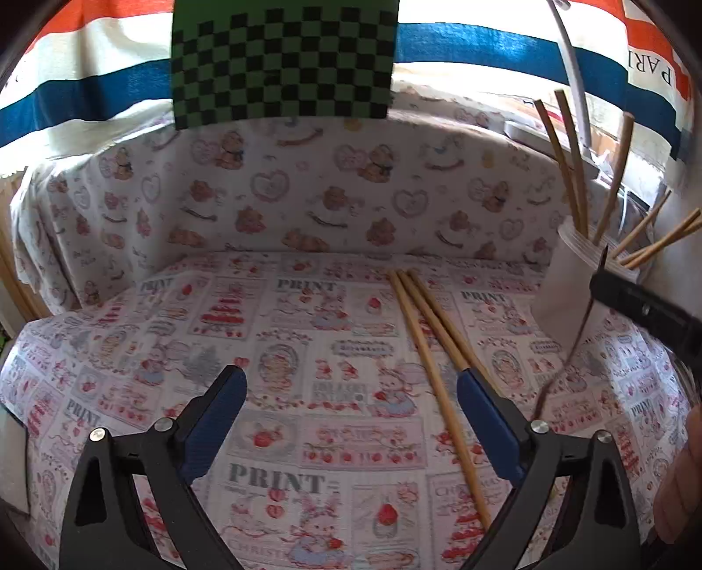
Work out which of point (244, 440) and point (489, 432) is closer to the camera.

Point (489, 432)

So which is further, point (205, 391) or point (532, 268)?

Point (532, 268)

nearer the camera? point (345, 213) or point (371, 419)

Point (371, 419)

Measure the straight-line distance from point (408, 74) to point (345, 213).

Approximately 8.2 inches

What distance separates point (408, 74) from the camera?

Approximately 9.7 inches

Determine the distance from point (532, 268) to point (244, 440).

Approximately 14.4 inches

